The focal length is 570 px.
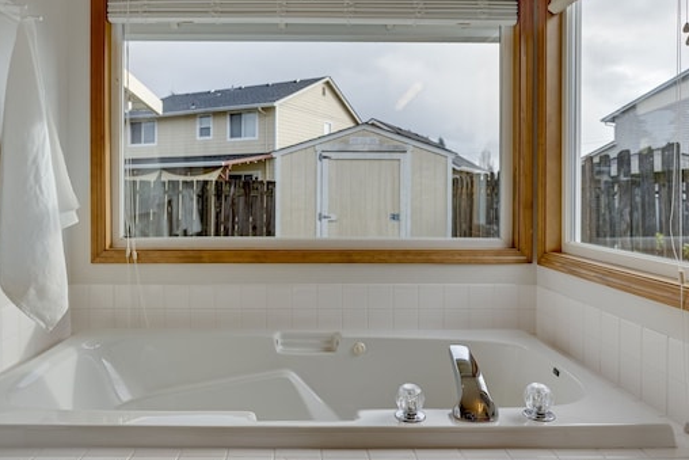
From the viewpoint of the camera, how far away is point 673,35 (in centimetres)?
163

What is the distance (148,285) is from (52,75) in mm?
908

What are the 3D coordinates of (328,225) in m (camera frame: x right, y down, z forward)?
(-0.07, -0.02, 2.47)

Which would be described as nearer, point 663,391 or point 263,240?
point 663,391

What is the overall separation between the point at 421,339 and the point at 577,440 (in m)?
0.90

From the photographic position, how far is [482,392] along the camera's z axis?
1.47 meters

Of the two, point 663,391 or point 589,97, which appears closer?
point 663,391

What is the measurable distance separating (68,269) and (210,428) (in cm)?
129

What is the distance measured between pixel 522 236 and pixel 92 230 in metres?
1.79

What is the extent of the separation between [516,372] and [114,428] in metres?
1.45

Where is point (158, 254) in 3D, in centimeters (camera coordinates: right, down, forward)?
(-77, 10, 234)

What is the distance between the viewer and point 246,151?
245 cm

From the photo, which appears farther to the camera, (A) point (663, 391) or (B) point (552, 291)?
(B) point (552, 291)

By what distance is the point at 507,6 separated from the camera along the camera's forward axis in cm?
237

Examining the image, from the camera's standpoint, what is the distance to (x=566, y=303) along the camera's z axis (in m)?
2.15

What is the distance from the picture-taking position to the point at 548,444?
1.40 metres

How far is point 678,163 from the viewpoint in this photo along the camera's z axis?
1.63 m

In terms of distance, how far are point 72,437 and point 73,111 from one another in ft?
4.75

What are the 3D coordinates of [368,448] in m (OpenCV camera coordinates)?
(0.06, 0.52, 1.38)

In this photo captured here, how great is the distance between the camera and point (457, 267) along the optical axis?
243 centimetres

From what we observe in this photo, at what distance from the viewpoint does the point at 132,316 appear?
235 cm
